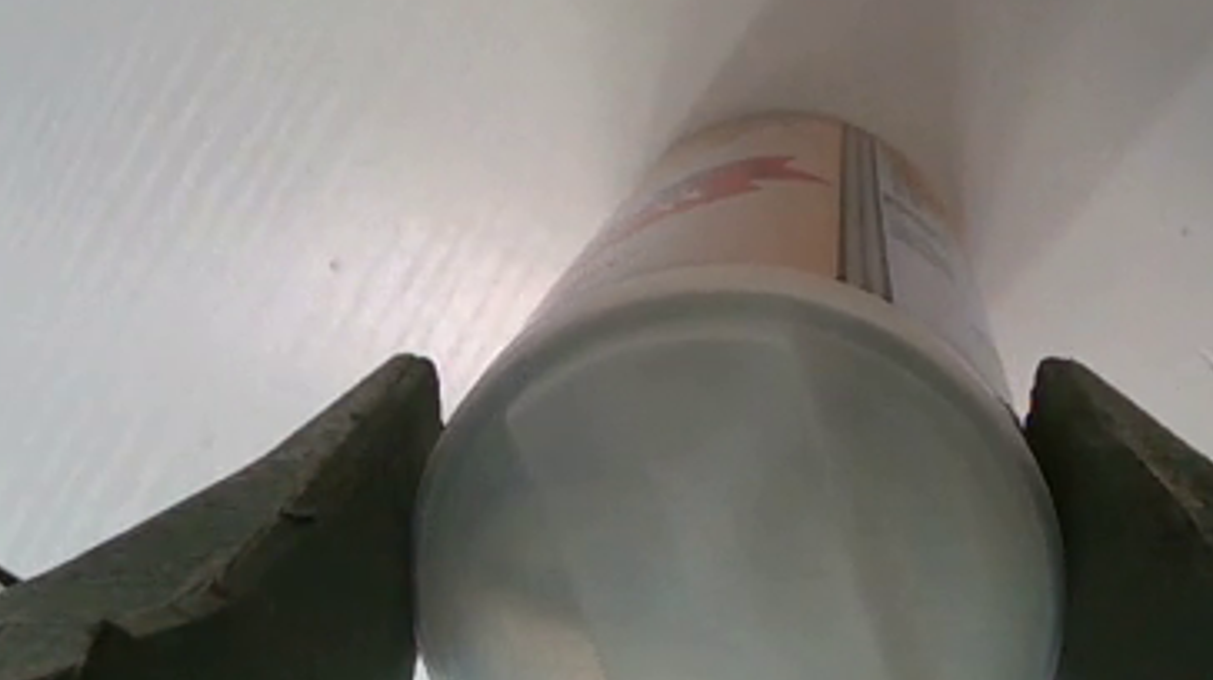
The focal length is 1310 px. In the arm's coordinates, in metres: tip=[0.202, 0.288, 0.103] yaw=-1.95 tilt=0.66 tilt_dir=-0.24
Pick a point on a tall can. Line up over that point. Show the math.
Tall can: at (741, 571)
Where the gripper would land: (740, 386)
Gap right in the picture ≈ 0.003 m
Gap up in the picture ≈ -0.007 m
Picture right, in the arm's axes = (cos(yaw), sin(yaw)) = (cos(-1.95), sin(-1.95)) = (-0.370, -0.929)
Picture up, in the arm's axes = (-sin(yaw), cos(yaw)) = (0.929, -0.370)
Move = gap right × picture right + gap up × picture up = 0.003 × (-0.370, -0.929) + (-0.007) × (0.929, -0.370) = (-0.008, 0.000) m
Goal = tip + move = (0.202, 0.288) + (-0.008, 0.000) = (0.194, 0.288) m
Distance to move = √((-0.008)² + 0.000²) = 0.008 m
Already lined up (within 0.02 m)? 0.008 < 0.02, so yes
